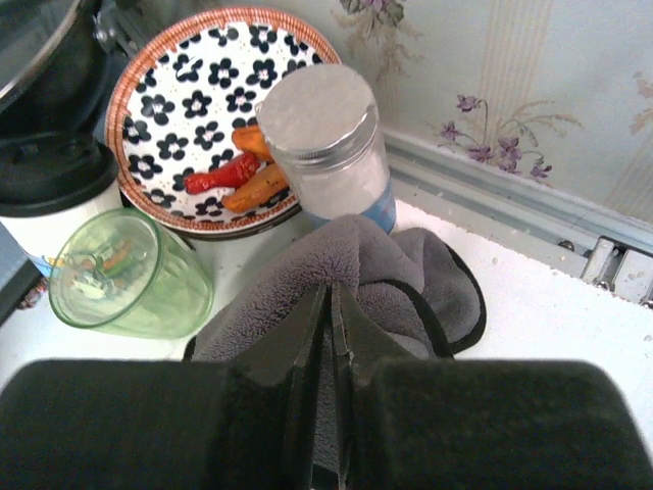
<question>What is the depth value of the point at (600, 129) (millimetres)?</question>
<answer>About 282 millimetres from the camera.</answer>
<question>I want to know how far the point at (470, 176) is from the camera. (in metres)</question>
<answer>Estimated at 0.37 metres.</answer>
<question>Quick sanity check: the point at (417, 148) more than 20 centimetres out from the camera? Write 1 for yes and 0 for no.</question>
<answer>1</answer>
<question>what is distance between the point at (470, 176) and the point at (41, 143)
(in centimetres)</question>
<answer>They're about 35 centimetres apart.</answer>
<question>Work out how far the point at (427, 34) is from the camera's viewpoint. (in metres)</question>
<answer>The camera is 0.31 metres from the point at (427, 34).</answer>
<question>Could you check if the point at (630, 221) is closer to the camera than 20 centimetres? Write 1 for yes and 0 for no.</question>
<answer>0</answer>
